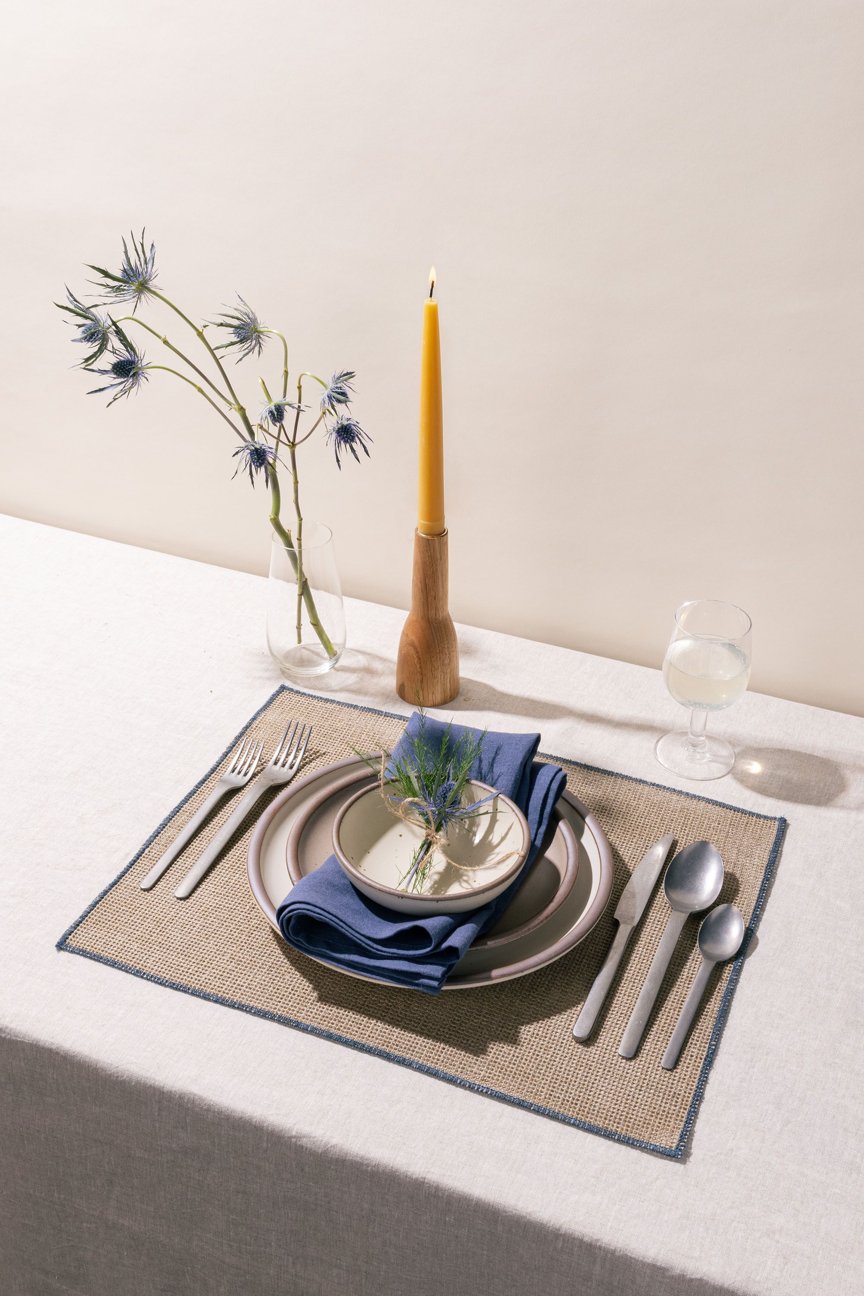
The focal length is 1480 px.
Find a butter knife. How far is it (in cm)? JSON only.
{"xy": [624, 928], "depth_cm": 108.6}
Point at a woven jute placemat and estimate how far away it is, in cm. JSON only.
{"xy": [477, 1019], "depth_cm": 102.9}
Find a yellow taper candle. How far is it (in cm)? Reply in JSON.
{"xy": [430, 427], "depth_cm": 121.9}
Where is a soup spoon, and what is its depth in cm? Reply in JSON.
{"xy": [683, 901], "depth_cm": 111.6}
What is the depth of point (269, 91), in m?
1.36
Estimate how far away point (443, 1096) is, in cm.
98.9
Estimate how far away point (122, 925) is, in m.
1.10
